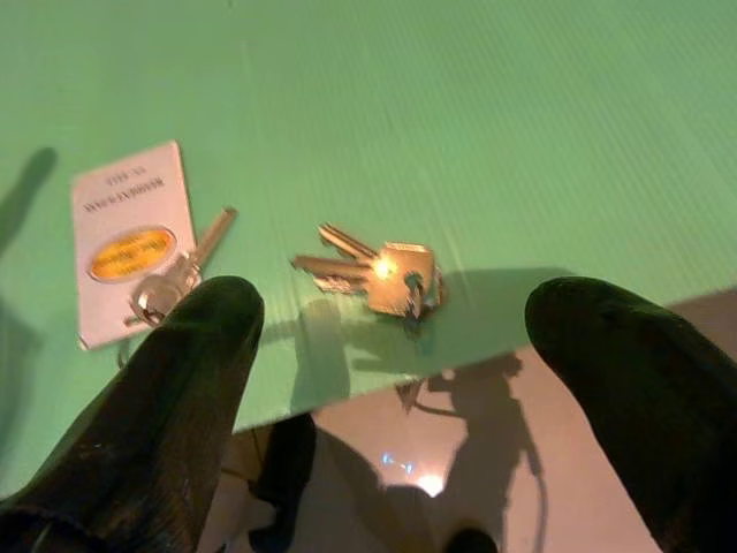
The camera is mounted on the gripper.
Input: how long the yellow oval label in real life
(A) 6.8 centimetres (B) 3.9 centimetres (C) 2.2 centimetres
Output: (B) 3.9 centimetres
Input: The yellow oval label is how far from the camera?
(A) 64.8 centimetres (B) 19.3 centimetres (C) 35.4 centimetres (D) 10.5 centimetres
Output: (B) 19.3 centimetres
